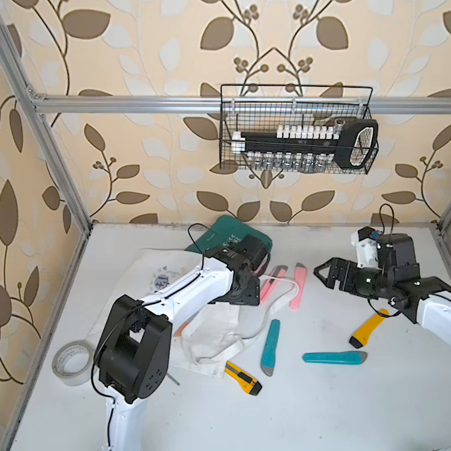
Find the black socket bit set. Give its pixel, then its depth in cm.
(352, 143), 85.1 cm
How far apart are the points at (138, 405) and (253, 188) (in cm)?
76.1
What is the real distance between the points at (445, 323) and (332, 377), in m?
0.40
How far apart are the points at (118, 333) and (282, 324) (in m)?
0.55
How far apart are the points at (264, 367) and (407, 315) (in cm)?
39.2
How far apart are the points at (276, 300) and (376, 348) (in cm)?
28.1
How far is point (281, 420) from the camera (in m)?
0.85
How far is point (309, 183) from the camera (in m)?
1.14
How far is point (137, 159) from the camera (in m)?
1.08
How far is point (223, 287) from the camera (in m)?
0.66
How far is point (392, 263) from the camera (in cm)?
68.7
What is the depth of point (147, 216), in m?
1.23
